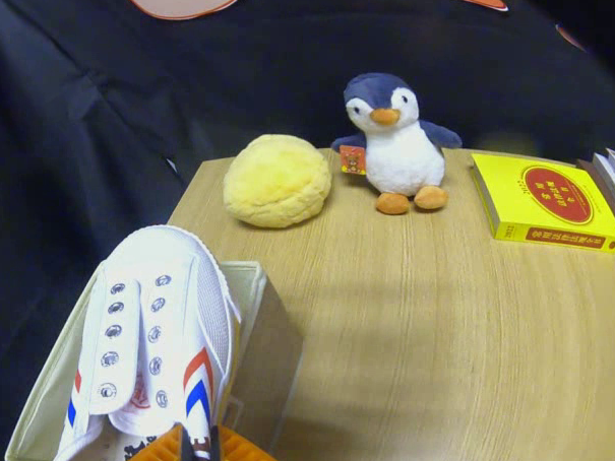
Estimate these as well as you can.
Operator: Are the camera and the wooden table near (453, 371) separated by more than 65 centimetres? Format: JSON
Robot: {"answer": false}
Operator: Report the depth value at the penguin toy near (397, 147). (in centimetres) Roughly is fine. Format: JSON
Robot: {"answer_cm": 45}
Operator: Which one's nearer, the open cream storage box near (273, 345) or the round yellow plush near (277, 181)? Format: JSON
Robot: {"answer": "open cream storage box"}
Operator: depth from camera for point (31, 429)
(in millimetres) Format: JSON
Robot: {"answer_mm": 163}
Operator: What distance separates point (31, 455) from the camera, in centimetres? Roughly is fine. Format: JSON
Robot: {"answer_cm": 15}
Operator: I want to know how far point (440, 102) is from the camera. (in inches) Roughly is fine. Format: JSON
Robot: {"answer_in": 22}
